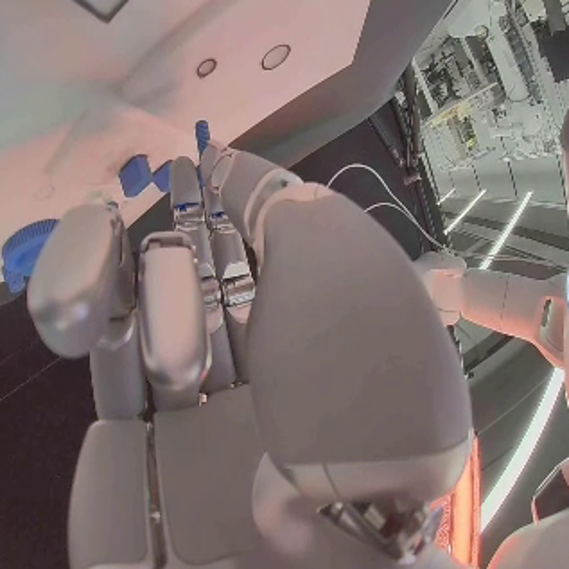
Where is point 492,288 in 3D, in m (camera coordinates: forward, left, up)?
(0.367, -0.396, -0.021)

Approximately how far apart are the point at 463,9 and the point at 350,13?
2.77m

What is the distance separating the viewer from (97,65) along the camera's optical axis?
66mm

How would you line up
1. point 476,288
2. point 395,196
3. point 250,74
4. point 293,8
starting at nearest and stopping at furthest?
point 293,8
point 250,74
point 476,288
point 395,196

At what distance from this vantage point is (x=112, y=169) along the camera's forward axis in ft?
0.46

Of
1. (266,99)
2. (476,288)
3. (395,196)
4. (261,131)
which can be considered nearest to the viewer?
(266,99)

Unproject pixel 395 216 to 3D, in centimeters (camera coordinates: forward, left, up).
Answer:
(65.0, -32.5, 15.1)

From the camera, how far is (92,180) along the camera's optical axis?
133 mm

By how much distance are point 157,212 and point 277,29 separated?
267mm

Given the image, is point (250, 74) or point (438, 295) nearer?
point (250, 74)

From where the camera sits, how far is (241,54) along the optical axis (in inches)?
4.50

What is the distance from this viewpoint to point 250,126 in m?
0.23

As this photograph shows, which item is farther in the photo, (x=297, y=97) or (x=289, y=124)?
(x=289, y=124)

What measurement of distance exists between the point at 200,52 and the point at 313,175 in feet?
1.83

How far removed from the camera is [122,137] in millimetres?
119

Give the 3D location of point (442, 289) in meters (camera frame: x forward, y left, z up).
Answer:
(0.422, -0.309, -0.018)

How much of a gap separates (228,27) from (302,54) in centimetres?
8.4

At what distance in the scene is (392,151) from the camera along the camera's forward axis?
2.050 feet

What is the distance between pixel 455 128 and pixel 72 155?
418.8 centimetres

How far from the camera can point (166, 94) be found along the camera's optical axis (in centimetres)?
11.0

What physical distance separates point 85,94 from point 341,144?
64.4 cm

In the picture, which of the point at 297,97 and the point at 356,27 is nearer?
the point at 356,27

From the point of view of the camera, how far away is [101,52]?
0.06 m
